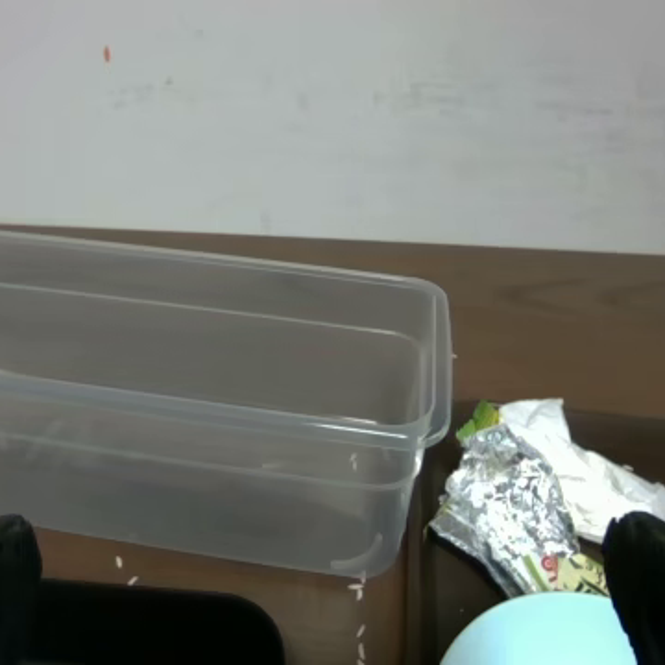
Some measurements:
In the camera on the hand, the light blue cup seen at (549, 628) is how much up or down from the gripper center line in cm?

Down by 12.2 cm.

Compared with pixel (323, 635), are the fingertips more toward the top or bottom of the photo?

Top.

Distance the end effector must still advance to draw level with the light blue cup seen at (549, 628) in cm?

Around 7.8 cm.

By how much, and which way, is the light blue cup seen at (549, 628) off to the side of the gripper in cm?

Right by 8.3 cm.

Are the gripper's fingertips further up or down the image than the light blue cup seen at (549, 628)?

Up.

